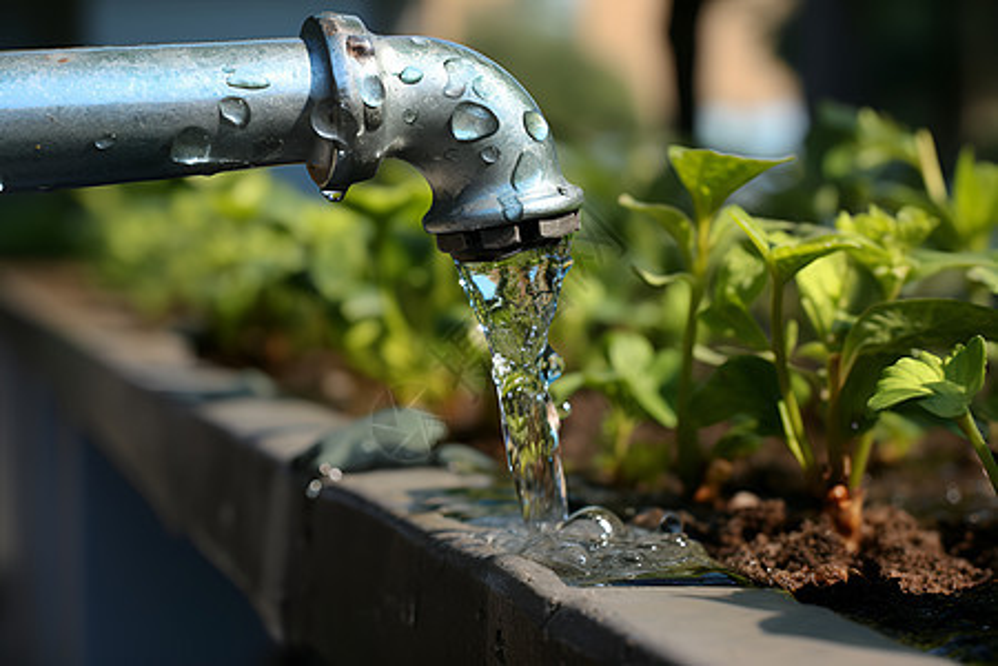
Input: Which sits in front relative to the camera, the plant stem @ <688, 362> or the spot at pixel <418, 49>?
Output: The spot at pixel <418, 49>
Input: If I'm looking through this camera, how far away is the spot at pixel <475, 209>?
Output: 34.2 cm
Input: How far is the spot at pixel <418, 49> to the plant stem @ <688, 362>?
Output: 9.6 cm
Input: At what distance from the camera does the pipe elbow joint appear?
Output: 34.2 cm
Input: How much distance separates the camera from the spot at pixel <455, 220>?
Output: 34.3 cm
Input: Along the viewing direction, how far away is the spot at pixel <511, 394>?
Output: 37.0 cm
